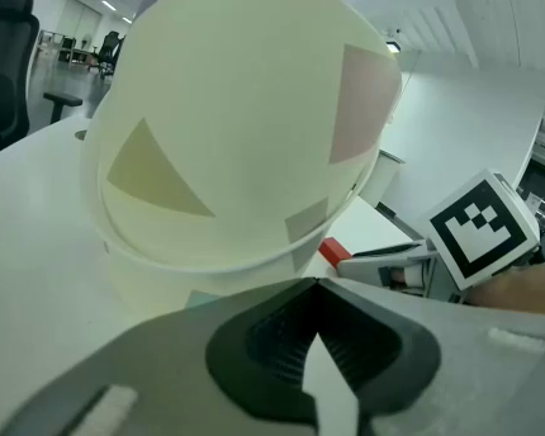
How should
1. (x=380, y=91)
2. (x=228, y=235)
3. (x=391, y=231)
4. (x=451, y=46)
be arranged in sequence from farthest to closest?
(x=451, y=46) → (x=391, y=231) → (x=228, y=235) → (x=380, y=91)

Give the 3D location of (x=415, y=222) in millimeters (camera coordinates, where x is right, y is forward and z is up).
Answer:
(1720, 1951, -113)

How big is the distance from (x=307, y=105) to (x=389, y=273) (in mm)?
170

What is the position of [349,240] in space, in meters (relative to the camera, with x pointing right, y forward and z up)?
(0.132, 0.318, -0.042)

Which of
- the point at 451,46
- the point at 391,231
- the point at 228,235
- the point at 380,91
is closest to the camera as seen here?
the point at 380,91

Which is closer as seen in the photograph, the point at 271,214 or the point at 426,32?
the point at 271,214

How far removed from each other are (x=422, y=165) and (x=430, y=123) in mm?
576

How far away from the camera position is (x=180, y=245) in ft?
0.307

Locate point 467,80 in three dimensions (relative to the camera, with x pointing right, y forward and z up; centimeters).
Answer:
(231.5, 118.4, 161.8)

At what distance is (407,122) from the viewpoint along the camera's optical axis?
76.56 inches

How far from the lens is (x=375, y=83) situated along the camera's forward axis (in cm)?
5.1

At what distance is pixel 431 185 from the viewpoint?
69.35 inches

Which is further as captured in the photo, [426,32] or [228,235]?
[426,32]

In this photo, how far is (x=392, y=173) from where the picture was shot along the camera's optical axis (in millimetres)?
2009

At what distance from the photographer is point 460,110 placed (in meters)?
1.344

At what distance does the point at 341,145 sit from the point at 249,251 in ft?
0.224

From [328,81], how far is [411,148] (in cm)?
271.4

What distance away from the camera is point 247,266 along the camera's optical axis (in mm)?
105

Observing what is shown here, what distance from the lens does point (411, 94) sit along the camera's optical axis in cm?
183.7

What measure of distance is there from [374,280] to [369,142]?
15.2 cm

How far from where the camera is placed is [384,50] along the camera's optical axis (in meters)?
0.044

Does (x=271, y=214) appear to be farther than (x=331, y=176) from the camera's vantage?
Yes

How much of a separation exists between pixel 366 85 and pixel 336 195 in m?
0.051
